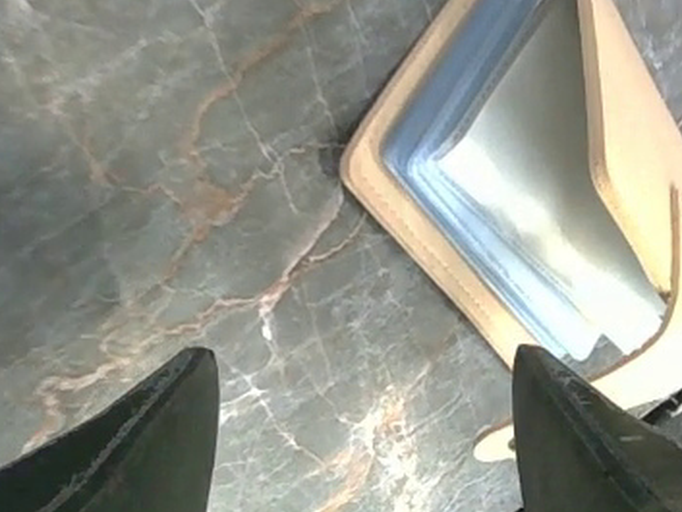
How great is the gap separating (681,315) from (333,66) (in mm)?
96

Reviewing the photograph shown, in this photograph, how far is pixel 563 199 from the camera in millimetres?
207

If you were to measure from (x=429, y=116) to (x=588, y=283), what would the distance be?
7.2cm

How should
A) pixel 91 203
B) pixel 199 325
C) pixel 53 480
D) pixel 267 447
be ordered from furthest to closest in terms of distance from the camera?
pixel 267 447 > pixel 199 325 > pixel 91 203 > pixel 53 480

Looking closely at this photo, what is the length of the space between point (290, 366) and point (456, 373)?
2.23 inches

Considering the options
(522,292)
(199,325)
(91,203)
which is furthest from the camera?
(522,292)

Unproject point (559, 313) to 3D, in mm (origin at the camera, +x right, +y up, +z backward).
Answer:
(59, -16, -225)

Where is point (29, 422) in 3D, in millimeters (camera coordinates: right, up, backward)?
(-59, -31, -159)

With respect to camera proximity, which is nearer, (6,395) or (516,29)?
(6,395)

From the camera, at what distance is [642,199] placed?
18.1 cm

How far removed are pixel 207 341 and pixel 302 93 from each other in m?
0.055

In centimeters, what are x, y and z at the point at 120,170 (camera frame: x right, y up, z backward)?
(-4.0, 1.6, -15.6)

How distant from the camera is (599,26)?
182mm

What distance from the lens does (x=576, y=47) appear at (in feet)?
0.642

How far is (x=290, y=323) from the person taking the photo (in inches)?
7.44

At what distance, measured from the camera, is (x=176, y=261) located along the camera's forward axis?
0.550 feet

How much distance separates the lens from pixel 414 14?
18.5cm

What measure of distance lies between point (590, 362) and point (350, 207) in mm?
109

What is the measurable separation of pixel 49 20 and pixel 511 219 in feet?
0.371

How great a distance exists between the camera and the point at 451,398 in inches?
9.07

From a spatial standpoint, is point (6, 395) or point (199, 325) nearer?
point (6, 395)

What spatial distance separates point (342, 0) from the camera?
0.174 meters

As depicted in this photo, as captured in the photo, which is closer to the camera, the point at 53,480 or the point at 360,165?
the point at 53,480
